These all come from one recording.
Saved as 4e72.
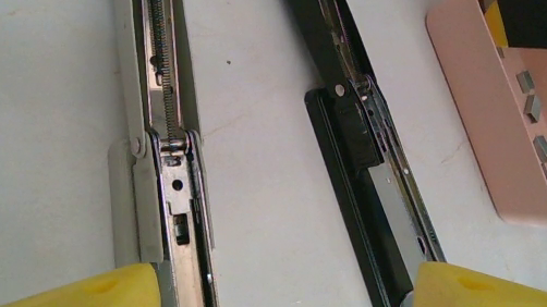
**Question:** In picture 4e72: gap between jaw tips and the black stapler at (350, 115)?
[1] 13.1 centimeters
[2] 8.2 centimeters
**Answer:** [1] 13.1 centimeters

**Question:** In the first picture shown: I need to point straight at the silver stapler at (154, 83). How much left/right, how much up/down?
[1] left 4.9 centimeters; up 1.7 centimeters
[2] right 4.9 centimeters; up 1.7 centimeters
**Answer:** [1] left 4.9 centimeters; up 1.7 centimeters

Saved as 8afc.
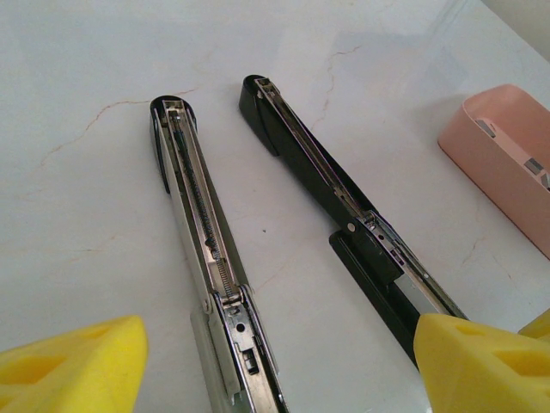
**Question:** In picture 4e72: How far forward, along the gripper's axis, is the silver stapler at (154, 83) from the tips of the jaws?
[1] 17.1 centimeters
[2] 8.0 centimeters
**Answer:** [2] 8.0 centimeters

